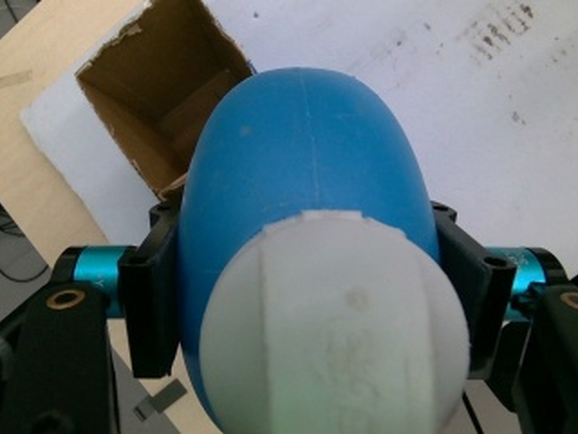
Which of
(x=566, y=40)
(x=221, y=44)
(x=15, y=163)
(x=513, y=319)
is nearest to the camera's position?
(x=513, y=319)

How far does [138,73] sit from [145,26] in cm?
5.2

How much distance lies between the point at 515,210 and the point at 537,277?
1.219 ft

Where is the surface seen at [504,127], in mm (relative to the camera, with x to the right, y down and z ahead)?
(216, -90, 406)

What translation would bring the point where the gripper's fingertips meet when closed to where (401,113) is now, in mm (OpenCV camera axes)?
(112, -114, 294)

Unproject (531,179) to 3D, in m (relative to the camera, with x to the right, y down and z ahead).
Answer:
(0.243, -0.037, 0.408)

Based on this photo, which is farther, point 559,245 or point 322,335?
point 559,245

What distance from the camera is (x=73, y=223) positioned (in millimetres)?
441

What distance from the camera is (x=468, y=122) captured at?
40.7 centimetres

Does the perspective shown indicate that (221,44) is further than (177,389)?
No

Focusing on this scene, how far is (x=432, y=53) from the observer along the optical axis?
0.405 metres

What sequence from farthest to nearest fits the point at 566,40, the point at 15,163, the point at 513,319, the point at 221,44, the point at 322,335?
1. the point at 15,163
2. the point at 566,40
3. the point at 221,44
4. the point at 513,319
5. the point at 322,335

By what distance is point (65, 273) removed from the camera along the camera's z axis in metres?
0.076

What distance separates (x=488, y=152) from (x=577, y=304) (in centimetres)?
37.7

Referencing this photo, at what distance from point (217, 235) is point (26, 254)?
1.353 meters

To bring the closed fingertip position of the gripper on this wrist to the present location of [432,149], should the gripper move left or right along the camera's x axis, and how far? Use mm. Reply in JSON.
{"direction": "right", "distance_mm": 143}

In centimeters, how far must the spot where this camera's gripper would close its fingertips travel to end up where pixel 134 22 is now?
21.6

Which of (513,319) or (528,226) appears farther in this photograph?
(528,226)

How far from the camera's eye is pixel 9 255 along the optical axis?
1164mm

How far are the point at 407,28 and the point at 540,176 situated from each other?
20.1 centimetres

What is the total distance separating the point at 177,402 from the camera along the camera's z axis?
435 mm

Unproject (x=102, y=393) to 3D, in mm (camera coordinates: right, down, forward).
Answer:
(-25, 23, 50)

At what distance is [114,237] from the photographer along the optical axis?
0.428 m

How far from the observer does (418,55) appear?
40.5 cm

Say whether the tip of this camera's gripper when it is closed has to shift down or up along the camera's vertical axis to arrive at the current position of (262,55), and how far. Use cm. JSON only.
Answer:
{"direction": "up", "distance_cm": 17.7}

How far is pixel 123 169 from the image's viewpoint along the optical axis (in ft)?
1.389

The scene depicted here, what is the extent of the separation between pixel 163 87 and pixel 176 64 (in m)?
0.031
